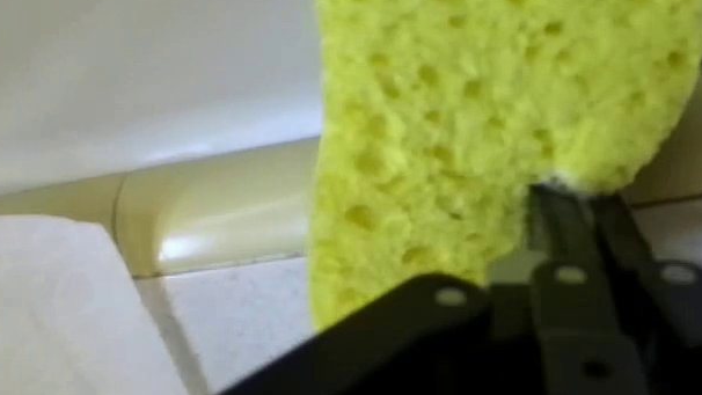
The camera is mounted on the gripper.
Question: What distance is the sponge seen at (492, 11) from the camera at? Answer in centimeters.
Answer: 14 cm or so.

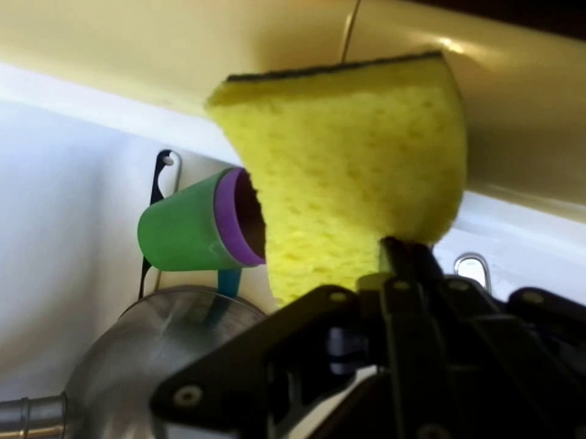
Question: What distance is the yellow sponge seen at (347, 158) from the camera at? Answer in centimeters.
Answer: 14 cm or so.

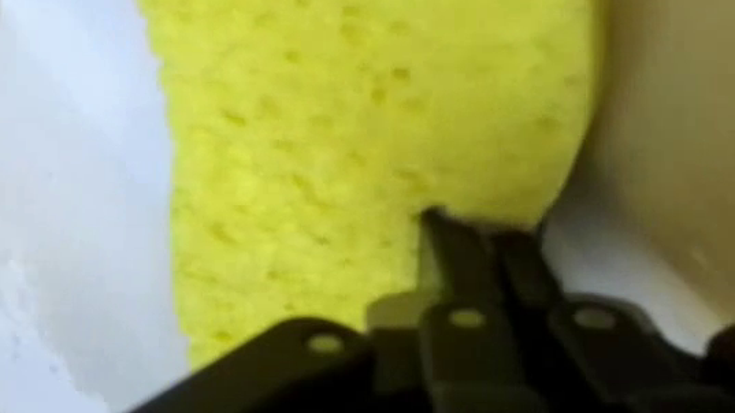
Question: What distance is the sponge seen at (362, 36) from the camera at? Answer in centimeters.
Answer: 15 cm or so.

